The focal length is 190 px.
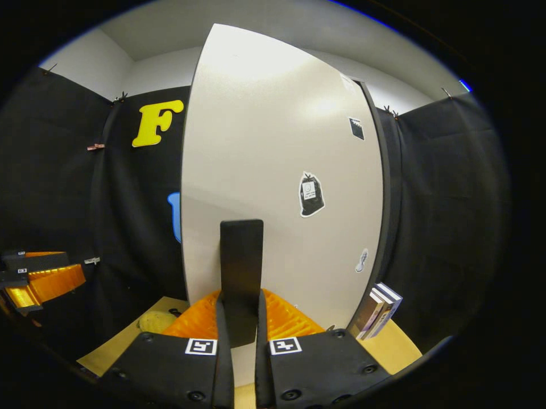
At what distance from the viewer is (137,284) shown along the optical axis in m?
0.674

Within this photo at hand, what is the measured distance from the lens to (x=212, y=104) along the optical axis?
4.97 inches

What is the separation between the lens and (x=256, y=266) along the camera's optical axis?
0.118m

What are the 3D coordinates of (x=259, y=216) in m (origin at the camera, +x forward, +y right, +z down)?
(0.147, -0.011, 0.011)

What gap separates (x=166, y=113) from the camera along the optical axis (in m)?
0.681

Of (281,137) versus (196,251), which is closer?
(196,251)

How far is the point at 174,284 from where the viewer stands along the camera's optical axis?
2.363ft

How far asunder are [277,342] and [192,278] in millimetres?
90

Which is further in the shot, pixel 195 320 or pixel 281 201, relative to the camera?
pixel 281 201

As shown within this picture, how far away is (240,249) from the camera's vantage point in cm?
11.5

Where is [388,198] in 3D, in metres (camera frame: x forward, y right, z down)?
(0.300, 0.225, -0.014)

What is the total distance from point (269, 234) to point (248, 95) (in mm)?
145

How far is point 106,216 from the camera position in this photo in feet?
2.026

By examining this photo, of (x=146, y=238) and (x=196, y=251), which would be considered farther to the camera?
(x=146, y=238)

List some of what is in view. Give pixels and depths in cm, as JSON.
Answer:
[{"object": "door handle", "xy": [240, 272], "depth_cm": 11.4}]

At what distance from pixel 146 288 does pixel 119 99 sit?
1296 mm

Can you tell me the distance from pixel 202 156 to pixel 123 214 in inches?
32.66

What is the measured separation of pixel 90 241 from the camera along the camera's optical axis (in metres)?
0.538
